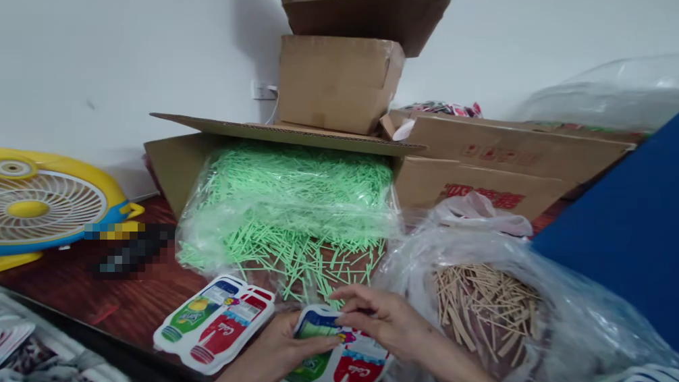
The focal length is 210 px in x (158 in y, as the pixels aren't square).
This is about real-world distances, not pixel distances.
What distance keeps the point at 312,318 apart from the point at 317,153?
0.541m

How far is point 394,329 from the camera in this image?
0.213m

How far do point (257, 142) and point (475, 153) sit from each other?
24.65 inches

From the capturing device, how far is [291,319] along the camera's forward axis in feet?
0.817

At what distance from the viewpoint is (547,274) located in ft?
1.437

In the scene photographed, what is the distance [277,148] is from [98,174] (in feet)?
1.330

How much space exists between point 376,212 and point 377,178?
0.129 meters

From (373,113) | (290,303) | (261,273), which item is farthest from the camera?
(373,113)

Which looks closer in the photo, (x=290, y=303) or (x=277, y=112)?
(x=290, y=303)

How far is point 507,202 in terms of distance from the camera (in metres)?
0.680

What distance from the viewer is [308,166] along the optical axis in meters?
0.594

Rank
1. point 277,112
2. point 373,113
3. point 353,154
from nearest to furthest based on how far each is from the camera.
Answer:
point 353,154 → point 373,113 → point 277,112

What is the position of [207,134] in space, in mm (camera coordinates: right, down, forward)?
(-334, -189, 530)

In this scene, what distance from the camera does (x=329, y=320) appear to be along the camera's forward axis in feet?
0.831

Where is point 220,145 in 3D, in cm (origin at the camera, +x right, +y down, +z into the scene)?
(-32.2, -16.2, 56.7)

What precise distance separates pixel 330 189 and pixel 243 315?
1.257 feet

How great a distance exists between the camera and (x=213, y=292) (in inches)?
14.76

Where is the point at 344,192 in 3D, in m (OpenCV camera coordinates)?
(0.014, 0.004, 0.575)

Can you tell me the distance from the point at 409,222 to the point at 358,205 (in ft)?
0.446

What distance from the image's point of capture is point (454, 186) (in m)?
0.679

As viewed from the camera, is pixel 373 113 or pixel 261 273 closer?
pixel 261 273

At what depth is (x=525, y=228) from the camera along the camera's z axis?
54.1 centimetres

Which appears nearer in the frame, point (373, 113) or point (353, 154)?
point (353, 154)
